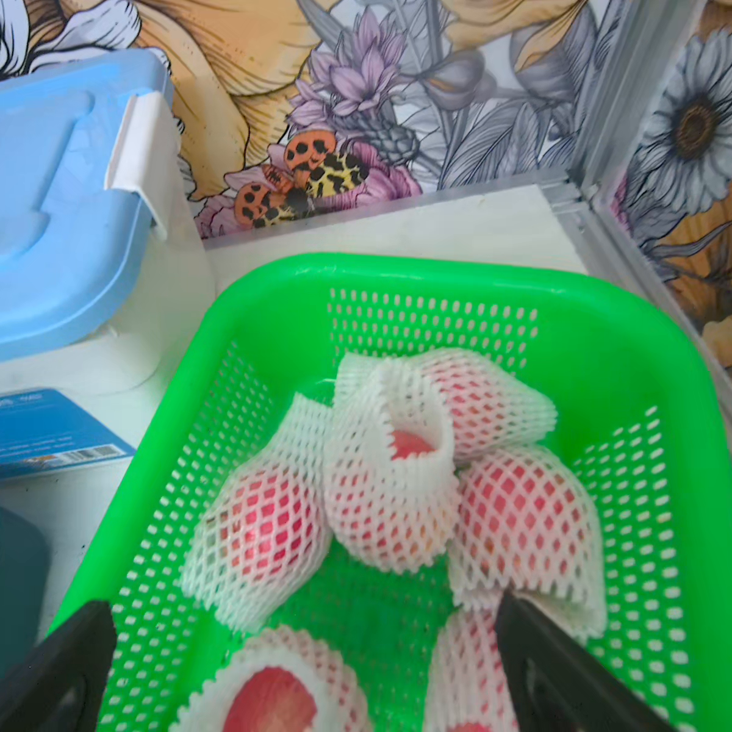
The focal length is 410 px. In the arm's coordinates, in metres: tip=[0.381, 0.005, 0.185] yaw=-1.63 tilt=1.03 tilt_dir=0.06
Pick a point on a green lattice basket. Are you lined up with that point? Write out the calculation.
Green lattice basket: pixel (631, 355)
Spot straight below the gripper: (366, 641)
Gap right in the image ≈ 0.149 m
Gap up in the image ≈ 0.116 m
Image right, in the arm's axes = (cos(yaw), sin(yaw)) = (cos(-1.63), sin(-1.63)) = (-0.059, -0.998)
Image up, in the arm's axes = (-sin(yaw), cos(yaw)) = (0.998, -0.059)
Move = gap right × image right + gap up × image up = 0.149 × (-0.059, -0.998) + 0.116 × (0.998, -0.059) = (0.107, -0.156) m
Goal = tip + move = (0.381, 0.005) + (0.107, -0.156) = (0.488, -0.151) m
Length of the move = √(0.107² + (-0.156)²) = 0.189 m
Lined up (within 0.02 m)? 0.189 ≥ 0.02, so no
